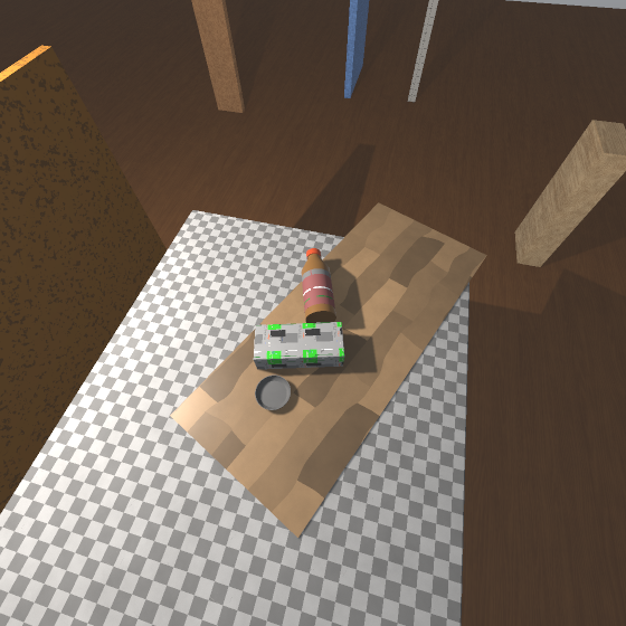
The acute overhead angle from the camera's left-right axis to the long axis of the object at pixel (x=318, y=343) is 2°.
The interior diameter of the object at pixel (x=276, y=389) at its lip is 0.058 meters.
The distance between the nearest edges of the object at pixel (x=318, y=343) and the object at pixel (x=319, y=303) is 0.015 meters.
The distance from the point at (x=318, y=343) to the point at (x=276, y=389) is 0.105 meters.
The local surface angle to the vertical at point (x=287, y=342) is 90°.
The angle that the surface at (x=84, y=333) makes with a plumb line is 0°.
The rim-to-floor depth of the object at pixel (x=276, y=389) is 0.009 meters.
